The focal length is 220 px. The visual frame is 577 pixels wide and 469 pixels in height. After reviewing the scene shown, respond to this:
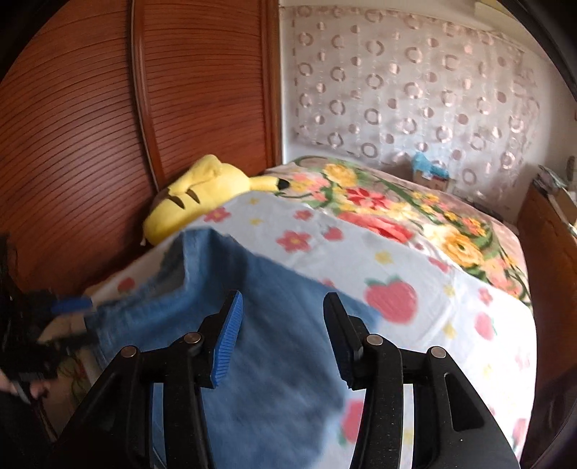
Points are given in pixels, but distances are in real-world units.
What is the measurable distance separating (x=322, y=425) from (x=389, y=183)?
121.2 centimetres

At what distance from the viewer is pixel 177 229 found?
550 millimetres

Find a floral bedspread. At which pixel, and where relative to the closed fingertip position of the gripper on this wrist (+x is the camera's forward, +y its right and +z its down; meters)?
[414, 216], offset (0.756, 0.604, -0.140)

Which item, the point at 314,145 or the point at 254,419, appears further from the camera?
the point at 314,145

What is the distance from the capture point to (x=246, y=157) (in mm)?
1082

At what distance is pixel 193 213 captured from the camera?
0.59m

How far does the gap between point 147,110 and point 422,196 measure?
1.30 meters

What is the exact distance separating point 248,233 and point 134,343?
24.6 centimetres

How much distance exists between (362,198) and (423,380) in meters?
1.03

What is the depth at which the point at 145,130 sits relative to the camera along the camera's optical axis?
1.920ft

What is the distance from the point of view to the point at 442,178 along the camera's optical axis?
1338 millimetres

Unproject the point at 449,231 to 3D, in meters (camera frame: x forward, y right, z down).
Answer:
(0.797, 0.753, -0.036)

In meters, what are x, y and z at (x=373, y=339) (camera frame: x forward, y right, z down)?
(0.074, 0.035, 0.038)

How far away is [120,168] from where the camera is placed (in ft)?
1.95

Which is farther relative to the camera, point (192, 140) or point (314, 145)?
point (314, 145)

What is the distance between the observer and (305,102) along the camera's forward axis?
178.5cm

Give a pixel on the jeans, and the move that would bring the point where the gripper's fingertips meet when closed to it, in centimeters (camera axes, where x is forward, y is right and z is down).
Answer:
(281, 360), offset (5.5, -0.1, 7.6)

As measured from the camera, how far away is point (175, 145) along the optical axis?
720 mm

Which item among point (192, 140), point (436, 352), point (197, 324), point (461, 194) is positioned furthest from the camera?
point (461, 194)
